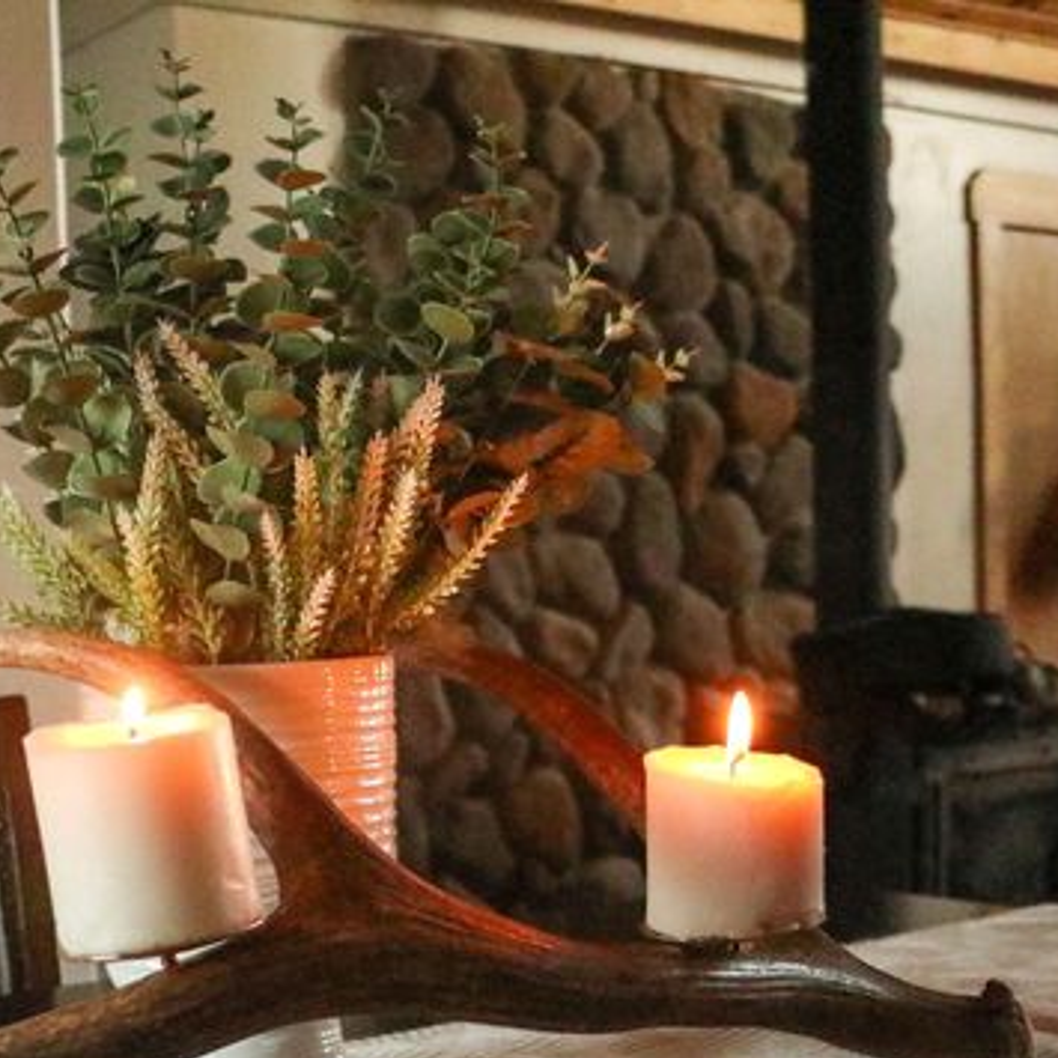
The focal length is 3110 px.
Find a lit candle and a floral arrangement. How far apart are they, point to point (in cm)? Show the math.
Lit candle: pixel (144, 830), depth ≈ 98.0 cm
Floral arrangement: pixel (266, 379), depth ≈ 115.1 cm
Gap in the image plane ≈ 17.3 cm
Depth gap = 115.1 - 98.0 = 17.1 cm
Distance = √(gap in the image plane² + depth gap²) = √(17.3² + 17.1²) = 24.3 cm
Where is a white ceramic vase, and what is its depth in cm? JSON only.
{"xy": [368, 794], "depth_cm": 119.9}
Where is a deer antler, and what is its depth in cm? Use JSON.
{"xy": [168, 1026], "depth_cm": 91.0}
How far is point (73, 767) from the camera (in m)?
0.992
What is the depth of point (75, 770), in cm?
99.0
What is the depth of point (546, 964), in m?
1.006
